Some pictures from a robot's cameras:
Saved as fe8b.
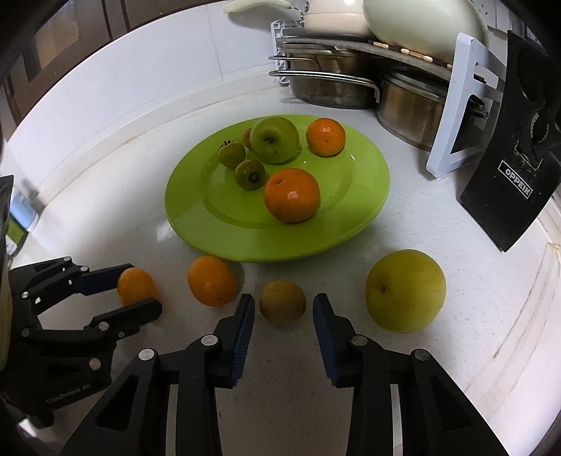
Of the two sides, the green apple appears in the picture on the right.
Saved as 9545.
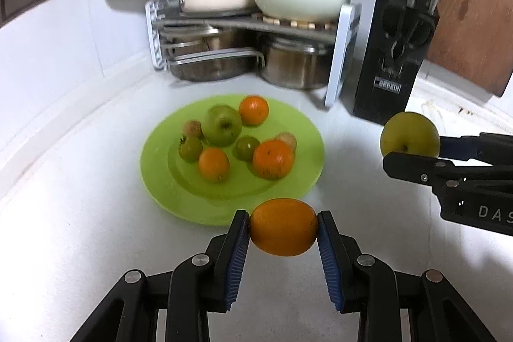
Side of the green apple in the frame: right.
